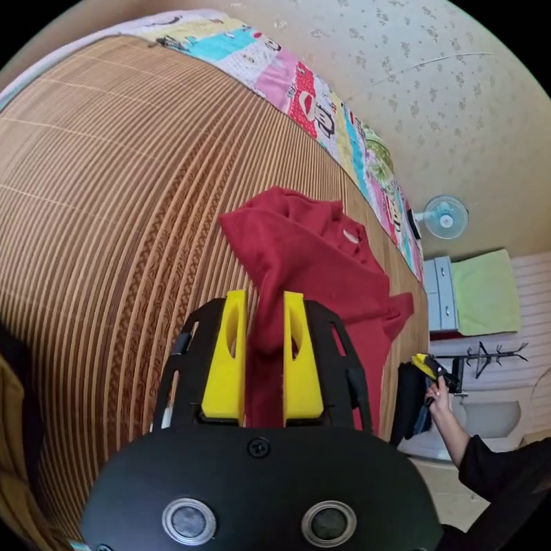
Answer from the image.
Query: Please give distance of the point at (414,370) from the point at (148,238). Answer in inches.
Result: Roughly 31.7 inches.
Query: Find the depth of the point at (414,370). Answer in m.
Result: Roughly 0.537 meters.
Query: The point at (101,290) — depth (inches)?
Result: Roughly 4.5 inches.
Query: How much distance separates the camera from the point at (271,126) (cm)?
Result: Roughly 30.7 centimeters.
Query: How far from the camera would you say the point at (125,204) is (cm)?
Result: Roughly 13.6 centimeters.
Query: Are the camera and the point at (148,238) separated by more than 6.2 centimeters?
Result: Yes.
